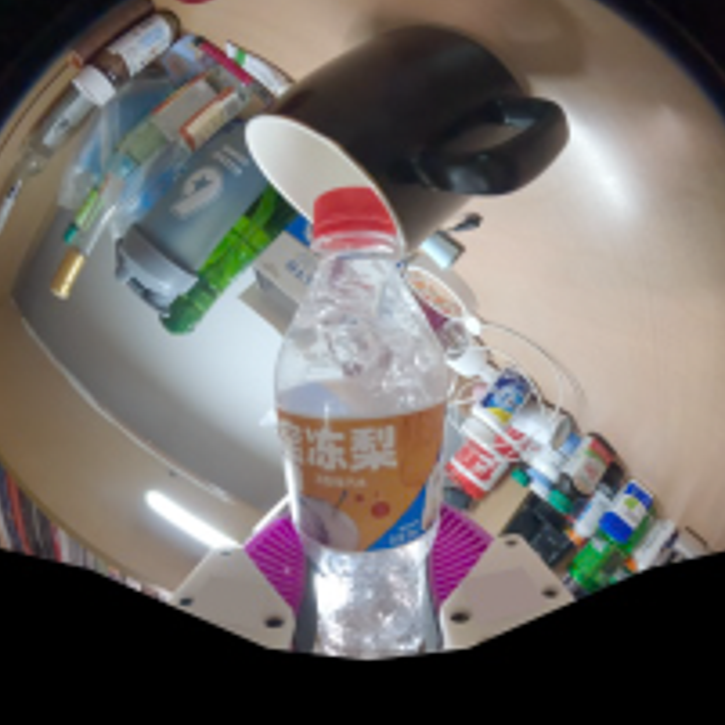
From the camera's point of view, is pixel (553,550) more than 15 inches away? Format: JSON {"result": true}
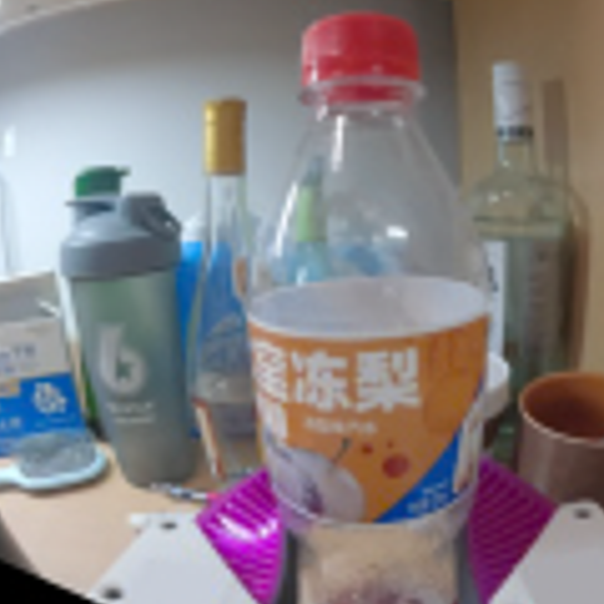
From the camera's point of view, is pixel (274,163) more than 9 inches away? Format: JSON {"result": true}
